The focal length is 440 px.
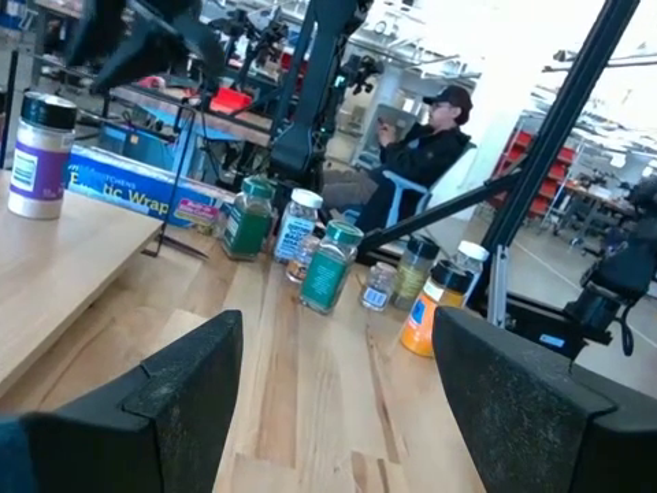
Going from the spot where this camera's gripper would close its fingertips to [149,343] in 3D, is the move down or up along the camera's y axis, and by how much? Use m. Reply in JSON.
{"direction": "down", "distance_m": 0.064}

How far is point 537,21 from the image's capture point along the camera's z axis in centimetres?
389.8

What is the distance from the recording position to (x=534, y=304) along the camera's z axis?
0.85 metres

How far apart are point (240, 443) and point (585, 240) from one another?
4.81 metres

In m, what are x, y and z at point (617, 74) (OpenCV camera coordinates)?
(2.576, -1.536, 4.166)

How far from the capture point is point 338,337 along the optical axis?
50.8 cm

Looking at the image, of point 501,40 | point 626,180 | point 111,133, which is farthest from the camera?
point 626,180

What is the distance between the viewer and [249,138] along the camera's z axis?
1994 millimetres

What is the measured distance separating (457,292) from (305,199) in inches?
9.46

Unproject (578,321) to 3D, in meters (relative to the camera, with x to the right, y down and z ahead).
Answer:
(0.458, 0.138, 0.850)

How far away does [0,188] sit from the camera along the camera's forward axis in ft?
1.41

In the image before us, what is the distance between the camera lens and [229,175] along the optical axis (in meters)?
2.85

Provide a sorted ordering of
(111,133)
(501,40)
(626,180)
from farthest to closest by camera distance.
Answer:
(626,180), (501,40), (111,133)

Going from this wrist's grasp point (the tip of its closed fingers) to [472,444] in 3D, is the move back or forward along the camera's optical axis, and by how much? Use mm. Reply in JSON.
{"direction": "back", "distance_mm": 21}

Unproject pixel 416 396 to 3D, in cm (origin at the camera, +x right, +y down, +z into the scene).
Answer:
(8.8, 15.2, 45.6)

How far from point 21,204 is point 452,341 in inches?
17.09

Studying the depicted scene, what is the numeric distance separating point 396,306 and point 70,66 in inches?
19.67

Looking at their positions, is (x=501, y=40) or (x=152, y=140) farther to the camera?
(x=501, y=40)

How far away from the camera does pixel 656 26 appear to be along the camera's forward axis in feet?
12.88

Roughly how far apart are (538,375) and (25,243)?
408mm

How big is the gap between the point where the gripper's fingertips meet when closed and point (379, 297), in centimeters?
51.4

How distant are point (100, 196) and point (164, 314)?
287 mm

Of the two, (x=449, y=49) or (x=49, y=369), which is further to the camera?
(x=449, y=49)

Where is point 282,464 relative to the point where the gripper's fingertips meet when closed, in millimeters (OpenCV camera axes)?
(-34, 133, 197)

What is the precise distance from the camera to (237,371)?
3.84 inches

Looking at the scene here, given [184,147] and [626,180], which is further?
[626,180]

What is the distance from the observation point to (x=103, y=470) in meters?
0.04
